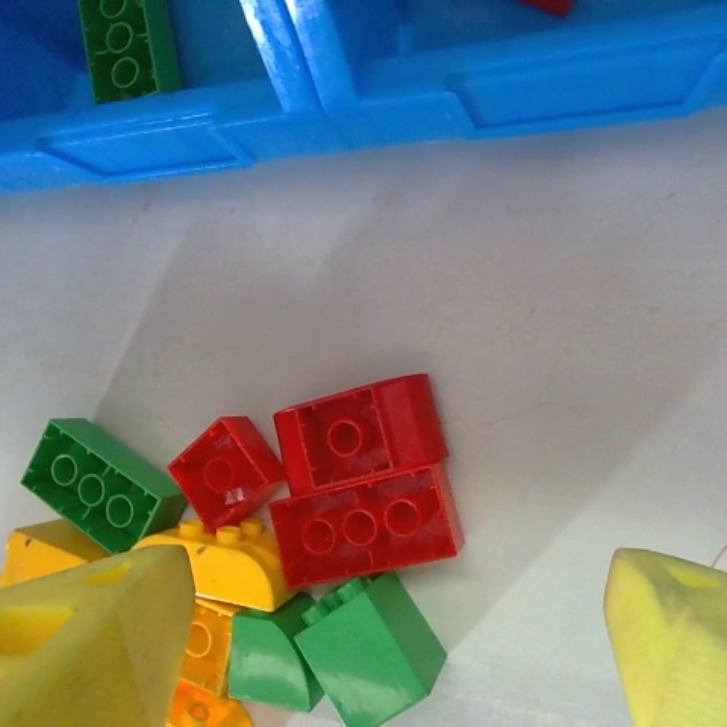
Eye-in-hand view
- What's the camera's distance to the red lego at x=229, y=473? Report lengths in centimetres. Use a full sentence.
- Relative to the camera, the red lego at x=229, y=473 sits at a depth of 22.3 cm.
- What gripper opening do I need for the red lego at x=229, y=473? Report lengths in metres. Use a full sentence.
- The red lego at x=229, y=473 measures 0.036 m across.
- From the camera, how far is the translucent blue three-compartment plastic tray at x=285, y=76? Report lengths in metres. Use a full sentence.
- In camera coordinates, the translucent blue three-compartment plastic tray at x=285, y=76 has a depth of 0.176 m.
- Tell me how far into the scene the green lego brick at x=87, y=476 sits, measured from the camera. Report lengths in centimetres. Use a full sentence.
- The camera is separated from the green lego brick at x=87, y=476 by 24.1 cm.
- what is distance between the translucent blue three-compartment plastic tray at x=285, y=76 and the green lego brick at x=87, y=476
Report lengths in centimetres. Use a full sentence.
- The green lego brick at x=87, y=476 lies at a distance from the translucent blue three-compartment plastic tray at x=285, y=76 of about 17.3 cm.
